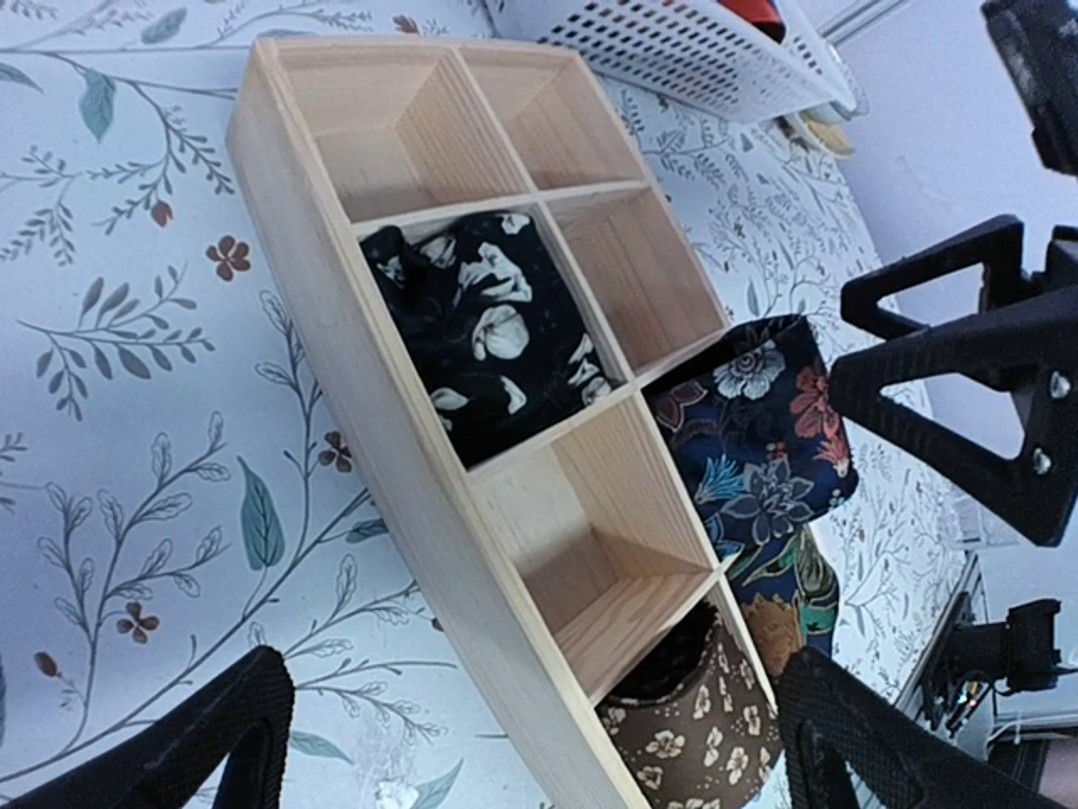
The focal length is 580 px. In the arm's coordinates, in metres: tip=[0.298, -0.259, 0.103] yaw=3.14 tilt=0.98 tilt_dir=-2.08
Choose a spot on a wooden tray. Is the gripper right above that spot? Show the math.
Wooden tray: at (556, 555)
Where the gripper would land: (358, 646)
Error right in the picture ≈ 0.077 m
Error up in the picture ≈ 0.035 m
Picture right, in the arm's axes = (cos(yaw), sin(yaw)) = (cos(3.14), sin(3.14)) = (-1.000, 0.002)
Picture up, in the arm's axes = (-sin(yaw), cos(yaw)) = (-0.002, -1.000)
Move = error right × picture right + error up × picture up = 0.077 × (-1.000, 0.002) + 0.035 × (-0.002, -1.000) = (-0.077, -0.035) m
New position = tip + move = (0.298, -0.259) + (-0.077, -0.035) = (0.221, -0.294) m
Distance to move = √((-0.077)² + (-0.035)²) = 0.085 m
Lined up (within 0.02 m)? 0.085 ≥ 0.02, so no
